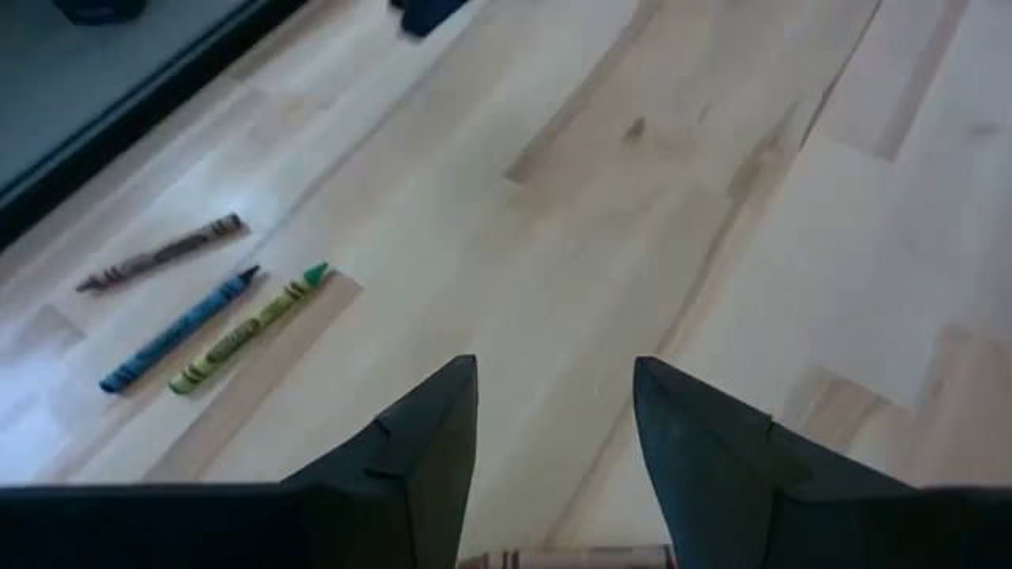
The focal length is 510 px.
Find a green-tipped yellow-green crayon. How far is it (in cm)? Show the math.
Position in the image: (201, 369)
Opposite edges: (173, 391), (328, 265)
Apparent size = √((328 − 173)² + (391 − 265)²) = 200 px
Actual size ≈ 9.3 cm
Depth = focal length × actual size ÷ apparent size = 510 × 9.3 ÷ 200 = 23.7 cm
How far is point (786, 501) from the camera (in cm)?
5.7
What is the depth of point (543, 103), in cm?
31.2
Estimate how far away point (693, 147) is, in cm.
28.5
